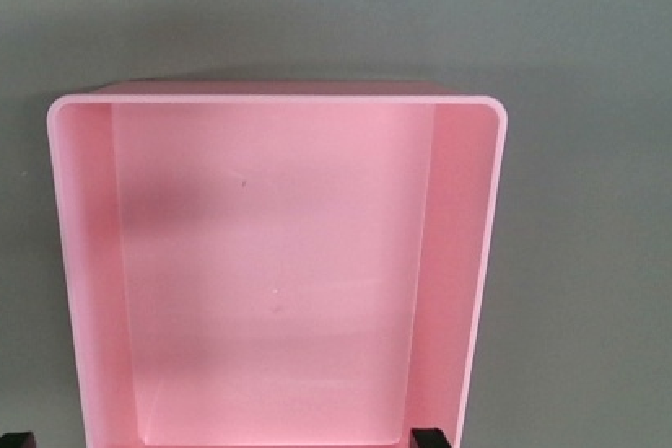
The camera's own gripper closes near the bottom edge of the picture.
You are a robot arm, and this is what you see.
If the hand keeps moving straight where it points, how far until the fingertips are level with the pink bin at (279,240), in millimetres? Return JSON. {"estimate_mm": 293}
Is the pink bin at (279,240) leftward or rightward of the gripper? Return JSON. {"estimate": "right"}
